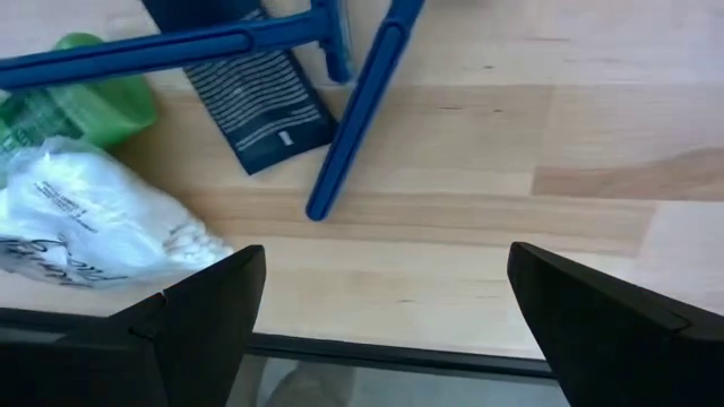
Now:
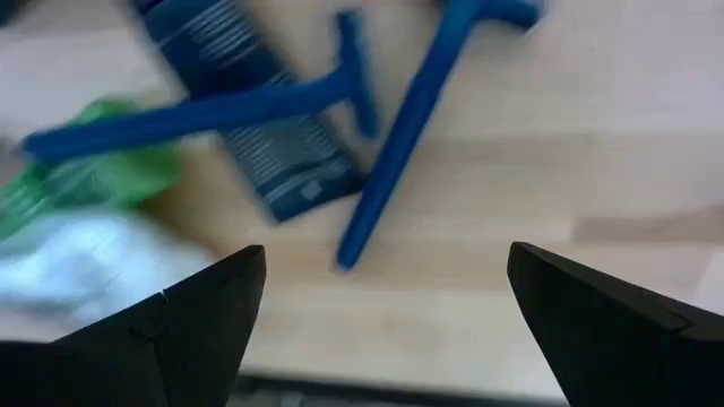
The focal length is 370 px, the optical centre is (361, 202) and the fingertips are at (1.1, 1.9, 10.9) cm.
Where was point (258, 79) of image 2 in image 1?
[234, 15]
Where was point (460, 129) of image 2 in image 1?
[426, 79]
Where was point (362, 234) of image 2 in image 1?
[330, 188]
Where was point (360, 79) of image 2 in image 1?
[335, 17]
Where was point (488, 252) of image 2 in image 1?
[453, 205]
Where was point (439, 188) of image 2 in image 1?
[405, 140]
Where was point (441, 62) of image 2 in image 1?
[412, 1]
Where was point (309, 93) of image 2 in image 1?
[286, 27]
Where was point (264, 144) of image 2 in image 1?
[235, 88]
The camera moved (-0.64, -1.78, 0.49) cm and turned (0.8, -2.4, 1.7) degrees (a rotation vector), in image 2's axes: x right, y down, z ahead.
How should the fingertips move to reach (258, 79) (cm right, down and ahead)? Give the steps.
Match in image 1: (234, 15)
Lens distortion: small
Without the rotation = (234, 15) rotated by (-0.8, 2.4, -1.7) degrees = (247, 27)
Shift in y = 27 - 79 = -52 px
Pixels from centre = 27 - 202 = -175 px
Depth = (focal length * move down - pixels from centre * move ahead) / shift = (370 * (-1.78) - (-175) * 0.49) / (-52) = (-658.6 - (-85.75)) / (-52) = -572.85 / (-52) = 11.0 cm
Right of the camera = (x - centre x) * depth / focal length = (258 - 361) * 11.0 / 370 = -3.1 cm
Down from the camera = (y - centre y) * depth / focal length = (79 - 202) * 11.0 / 370 = -3.7 cm
From the fingertips = (right, down, depth) - fingertips = (-3.1, -3.7, 11.0) - (1.1, 1.9, 10.9) = (-4.2, -5.6, 0.1) cm
Would the fingertips close on that exact spot? no
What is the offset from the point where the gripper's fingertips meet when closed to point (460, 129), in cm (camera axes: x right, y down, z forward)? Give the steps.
Match in image 1: (426, 79)
Lens distortion: small
Without the rotation = (426, 79) rotated by (-0.8, 2.4, -1.7) degrees = (438, 82)
Shift in y = 82 - 129 = -47 px
Pixels from centre = 82 - 202 = -120 px
Depth = (focal length * move down - pixels from centre * move ahead) / shift = (370 * (-1.78) - (-120) * 0.49) / (-47) = (-658.6 - (-58.8)) / (-47) = -599.8 / (-47) = 12.8 cm
Right of the camera = (x - centre x) * depth / focal length = (460 - 361) * 12.8 / 370 = 3.4 cm
Down from the camera = (y - centre y) * depth / focal length = (129 - 202) * 12.8 / 370 = -2.5 cm
From the fingertips = (right, down, depth) - fingertips = (3.4, -2.5, 12.8) - (1.1, 1.9, 10.9) = (2.3, -4.4, 1.9) cm
Would the fingertips close on that exact spot? no
